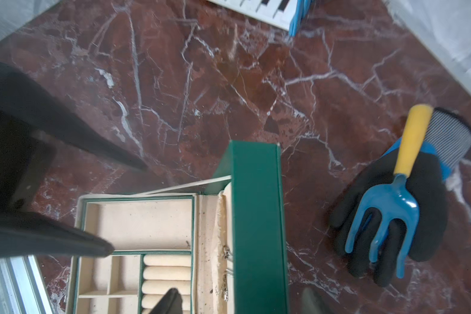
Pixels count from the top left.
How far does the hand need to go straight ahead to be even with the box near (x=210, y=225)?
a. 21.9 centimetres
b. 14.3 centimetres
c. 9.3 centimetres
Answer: b.
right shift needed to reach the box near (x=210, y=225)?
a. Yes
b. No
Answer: b.
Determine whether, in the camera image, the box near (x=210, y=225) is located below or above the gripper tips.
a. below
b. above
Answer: b.
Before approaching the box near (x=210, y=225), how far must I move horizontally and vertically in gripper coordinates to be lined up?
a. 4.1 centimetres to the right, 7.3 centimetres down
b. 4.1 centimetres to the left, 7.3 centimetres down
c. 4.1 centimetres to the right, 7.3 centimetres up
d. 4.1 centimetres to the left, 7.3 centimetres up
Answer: b.
